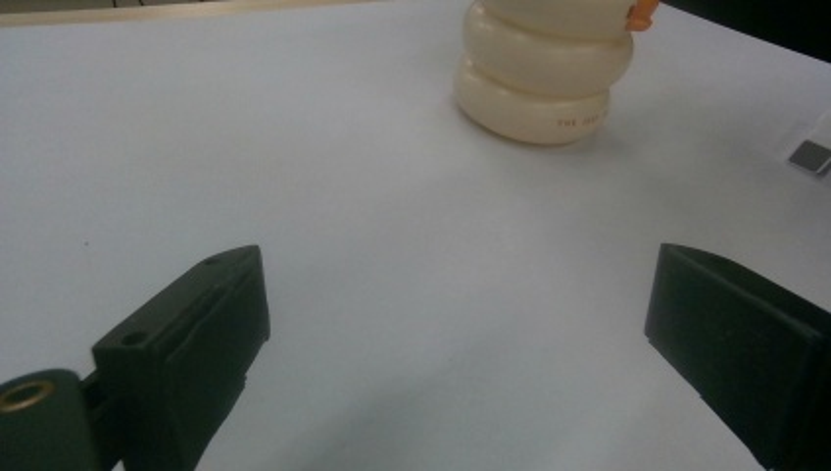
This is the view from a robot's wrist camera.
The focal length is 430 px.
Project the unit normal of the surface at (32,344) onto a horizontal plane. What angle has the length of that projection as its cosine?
90°
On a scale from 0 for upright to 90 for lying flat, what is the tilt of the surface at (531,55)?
11°
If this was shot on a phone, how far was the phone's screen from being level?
45°
